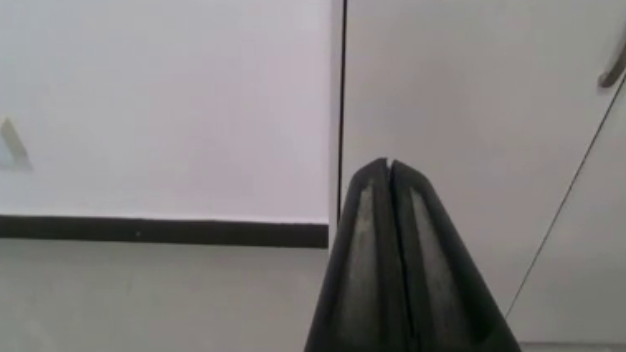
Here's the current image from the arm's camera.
Which of pixel <362, 93> and pixel <433, 0> is the camera farther from? Return JSON.
=> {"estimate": "pixel <362, 93>"}
Camera-to-pixel <266, 123> range? Give it in millimetres. Return JSON.
=> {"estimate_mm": 969}
What's the camera depth reading for pixel <535, 131>? Give it in millimetres. Return JSON.
=> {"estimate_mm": 558}
Find which of pixel <50, 119> and pixel <319, 40> lies farther from the camera. Return JSON.
=> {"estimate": "pixel <50, 119>"}
Say how far pixel <319, 40> is from pixel <362, 93>. Give it in millimetres. Return JSON.
=> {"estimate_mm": 352}
